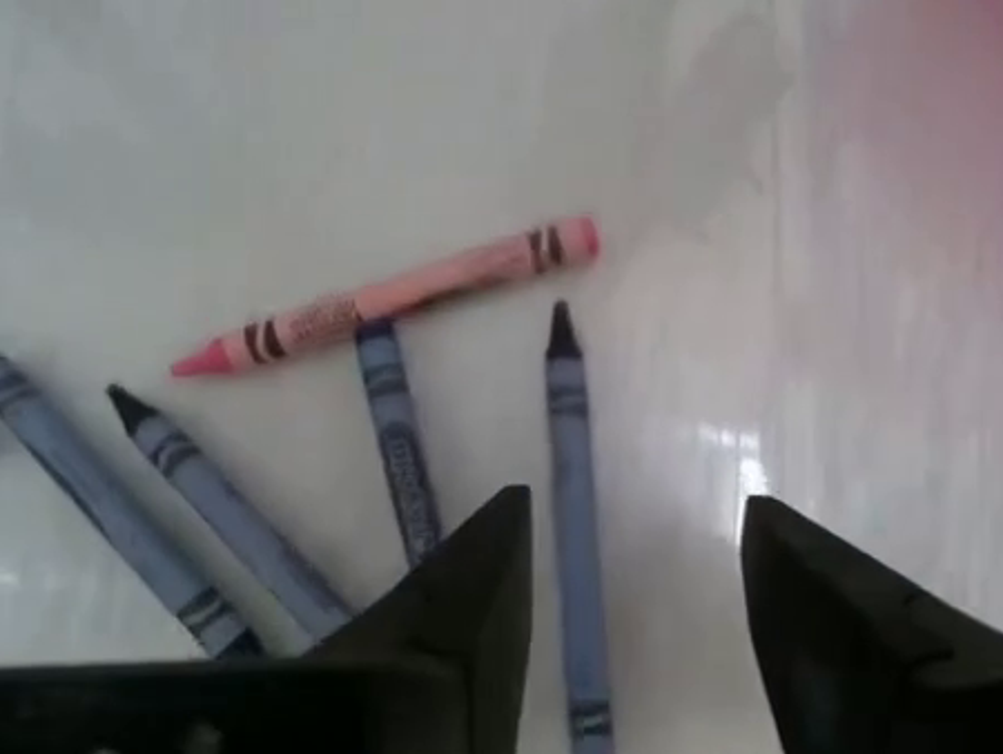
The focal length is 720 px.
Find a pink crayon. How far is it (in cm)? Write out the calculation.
Location: (553, 246)
Endpoints: (171, 371), (596, 234)
Apparent size = √((596 − 171)² + (371 − 234)²) = 447 px
Real size ≈ 9.4 cm
Depth = focal length × real size / apparent size = 720 × 9.4 / 447 = 15.1 cm
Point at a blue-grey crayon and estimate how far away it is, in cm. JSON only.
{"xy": [43, 431], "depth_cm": 14.4}
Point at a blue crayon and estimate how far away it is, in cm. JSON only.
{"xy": [573, 478], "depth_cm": 14.4}
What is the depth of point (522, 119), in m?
0.16
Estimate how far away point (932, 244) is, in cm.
15.9
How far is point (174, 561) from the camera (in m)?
0.14
